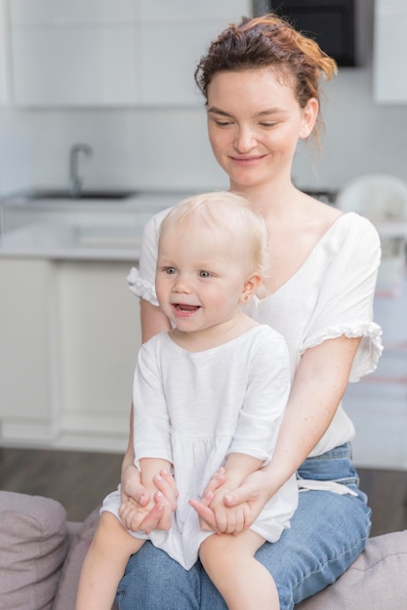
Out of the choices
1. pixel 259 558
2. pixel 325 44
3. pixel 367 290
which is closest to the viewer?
pixel 259 558

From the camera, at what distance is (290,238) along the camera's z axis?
173 cm

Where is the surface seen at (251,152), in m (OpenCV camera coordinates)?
(0.08, -0.27, 1.64)

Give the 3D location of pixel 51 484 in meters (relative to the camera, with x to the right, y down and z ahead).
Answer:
(-0.55, 0.65, 3.39)

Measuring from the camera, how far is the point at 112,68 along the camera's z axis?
16.5 ft

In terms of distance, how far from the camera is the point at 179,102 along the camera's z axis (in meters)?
5.04

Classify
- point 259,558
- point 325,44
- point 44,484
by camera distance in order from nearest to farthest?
point 259,558 → point 44,484 → point 325,44

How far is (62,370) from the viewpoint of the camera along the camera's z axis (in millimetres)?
3686

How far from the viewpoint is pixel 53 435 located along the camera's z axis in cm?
370

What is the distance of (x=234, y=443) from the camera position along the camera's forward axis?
1.40 meters

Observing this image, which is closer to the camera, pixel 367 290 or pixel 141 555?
pixel 141 555

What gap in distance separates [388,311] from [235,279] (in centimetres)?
343

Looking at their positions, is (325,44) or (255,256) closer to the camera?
(255,256)

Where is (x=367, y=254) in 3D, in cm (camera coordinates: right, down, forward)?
(30, -9, 169)

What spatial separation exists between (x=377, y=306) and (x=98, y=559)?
357 centimetres

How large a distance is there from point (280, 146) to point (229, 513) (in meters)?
0.66

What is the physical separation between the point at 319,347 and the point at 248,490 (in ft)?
1.19

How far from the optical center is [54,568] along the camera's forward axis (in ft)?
5.72

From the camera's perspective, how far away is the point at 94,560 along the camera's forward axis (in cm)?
140

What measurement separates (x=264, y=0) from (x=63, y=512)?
360cm

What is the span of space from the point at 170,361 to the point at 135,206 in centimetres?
352

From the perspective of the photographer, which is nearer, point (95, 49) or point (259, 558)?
point (259, 558)

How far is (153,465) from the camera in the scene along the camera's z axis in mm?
1441
